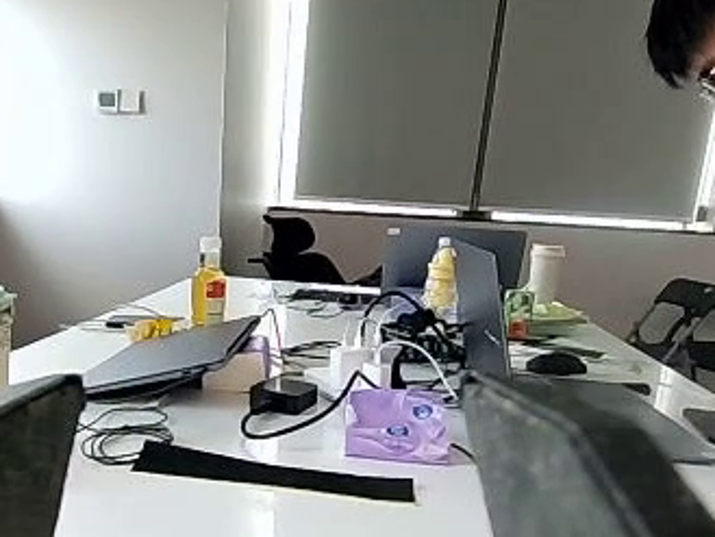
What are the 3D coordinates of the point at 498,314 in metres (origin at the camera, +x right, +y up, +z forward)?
(0.171, -0.058, 0.830)

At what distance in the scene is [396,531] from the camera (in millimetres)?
566

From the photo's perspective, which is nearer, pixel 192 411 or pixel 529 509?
pixel 529 509

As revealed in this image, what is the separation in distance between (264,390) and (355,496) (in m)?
0.270

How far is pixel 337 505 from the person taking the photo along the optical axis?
1.994ft

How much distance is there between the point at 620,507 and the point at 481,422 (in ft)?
0.108

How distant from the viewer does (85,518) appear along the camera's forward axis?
53.3 cm

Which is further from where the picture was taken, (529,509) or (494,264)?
(494,264)

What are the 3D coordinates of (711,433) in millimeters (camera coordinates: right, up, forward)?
(467, -222, 910)

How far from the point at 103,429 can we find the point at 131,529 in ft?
0.783

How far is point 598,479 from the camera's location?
0.068m

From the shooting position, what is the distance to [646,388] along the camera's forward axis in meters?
1.125

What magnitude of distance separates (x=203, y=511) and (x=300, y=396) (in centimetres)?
30.0

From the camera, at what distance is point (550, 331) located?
1.520 metres

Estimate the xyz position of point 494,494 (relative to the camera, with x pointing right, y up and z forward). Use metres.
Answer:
(0.019, -0.031, 0.090)

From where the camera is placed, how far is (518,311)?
1.518 m

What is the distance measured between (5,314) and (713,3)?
913mm

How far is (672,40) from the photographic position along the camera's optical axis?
890mm

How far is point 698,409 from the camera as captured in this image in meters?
1.030

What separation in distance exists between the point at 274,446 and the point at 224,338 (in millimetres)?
276
